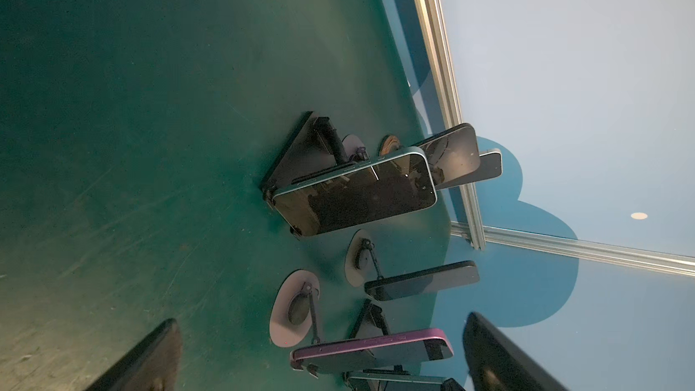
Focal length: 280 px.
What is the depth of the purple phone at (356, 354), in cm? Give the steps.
Actual size ≈ 15.2 cm
Edge pixels: (290, 364), (449, 342)
Size in the image = √((449 - 290)² + (364 - 342)²) = 161 px
Depth = focal length · actual size / size in the image = 280 · 15.2 / 161 = 26.4 cm
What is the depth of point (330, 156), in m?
0.366
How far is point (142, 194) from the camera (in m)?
0.199
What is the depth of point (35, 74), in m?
0.155
